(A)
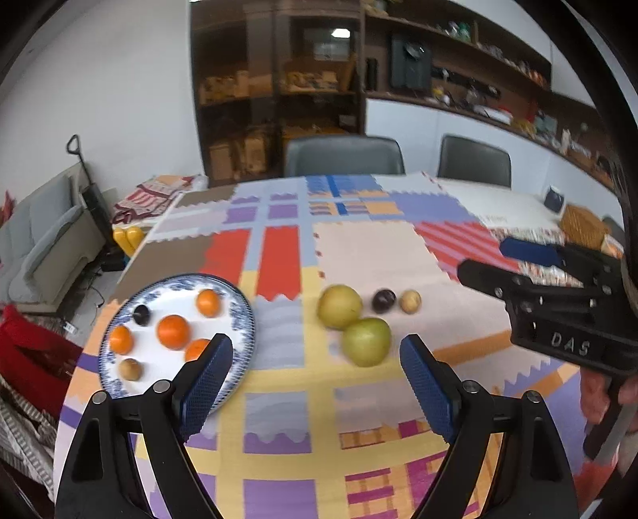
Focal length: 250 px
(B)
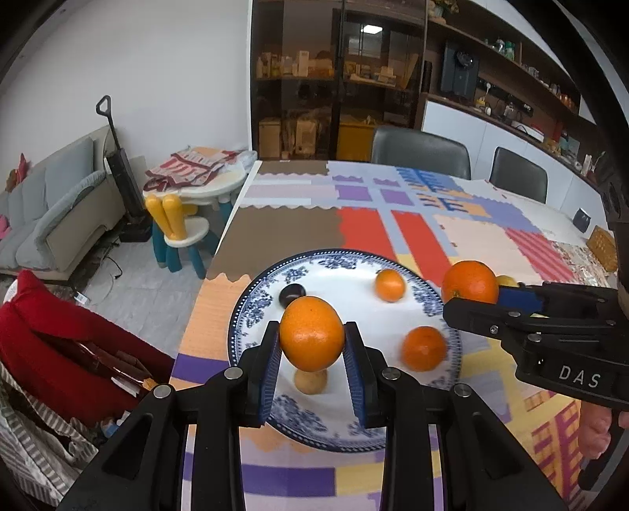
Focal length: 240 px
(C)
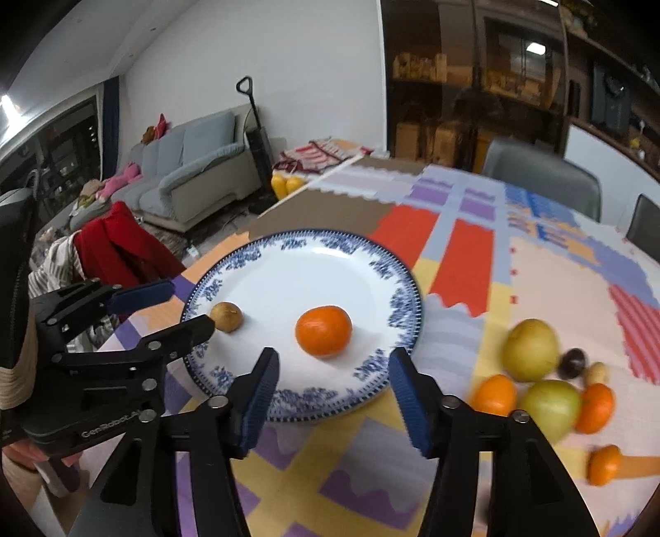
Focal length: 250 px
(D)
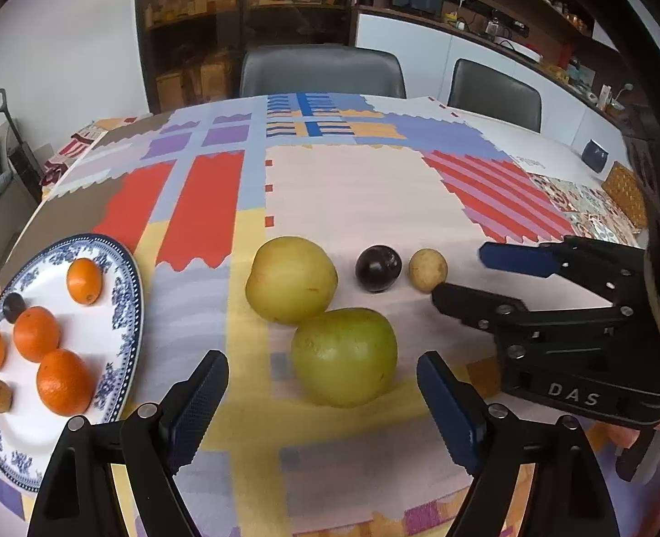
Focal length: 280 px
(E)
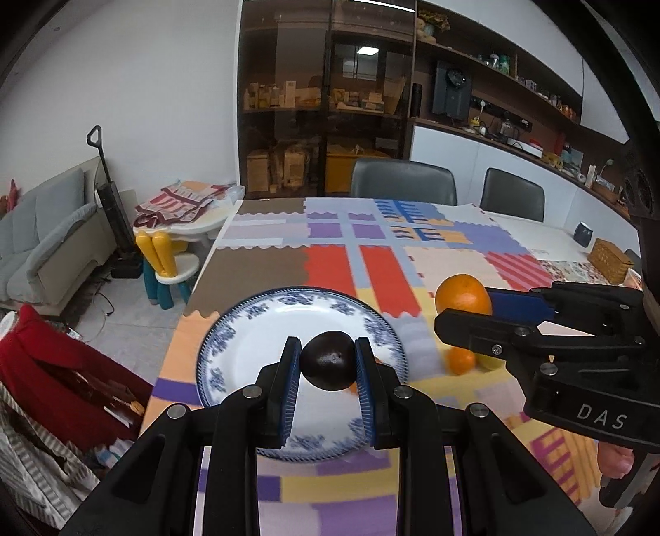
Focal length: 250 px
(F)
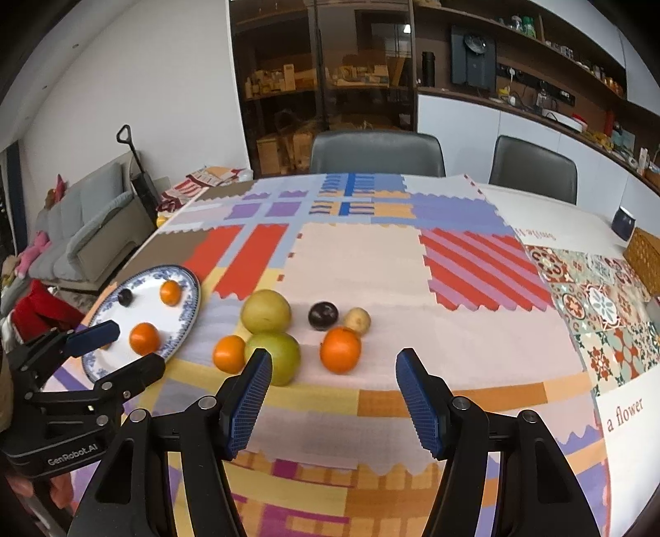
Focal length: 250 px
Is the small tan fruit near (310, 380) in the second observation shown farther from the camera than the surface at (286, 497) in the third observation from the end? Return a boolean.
true
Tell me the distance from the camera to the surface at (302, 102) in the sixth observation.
~105.3 centimeters
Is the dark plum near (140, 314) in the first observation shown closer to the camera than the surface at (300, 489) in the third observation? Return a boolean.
false
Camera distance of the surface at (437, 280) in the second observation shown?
~27.5 centimeters
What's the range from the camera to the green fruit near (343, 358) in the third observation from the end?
~10.5 centimeters
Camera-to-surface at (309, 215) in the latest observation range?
~44.0 centimeters
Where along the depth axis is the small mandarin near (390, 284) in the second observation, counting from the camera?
~23.4 centimeters
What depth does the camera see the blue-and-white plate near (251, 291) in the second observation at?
~23.4 centimeters
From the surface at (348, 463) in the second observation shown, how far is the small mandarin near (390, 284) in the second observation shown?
~17.0 centimeters
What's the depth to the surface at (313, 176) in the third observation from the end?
~26.5 centimeters
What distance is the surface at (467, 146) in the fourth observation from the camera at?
~37.2 centimeters
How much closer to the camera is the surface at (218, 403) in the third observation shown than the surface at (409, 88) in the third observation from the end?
86.1 centimeters
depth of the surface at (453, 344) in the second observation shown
~19.5 centimeters
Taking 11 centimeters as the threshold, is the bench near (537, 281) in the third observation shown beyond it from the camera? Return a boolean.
true
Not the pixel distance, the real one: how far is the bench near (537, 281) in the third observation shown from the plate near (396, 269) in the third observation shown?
~17.8 centimeters
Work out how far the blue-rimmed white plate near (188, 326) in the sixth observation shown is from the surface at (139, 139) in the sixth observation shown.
~209.4 centimeters
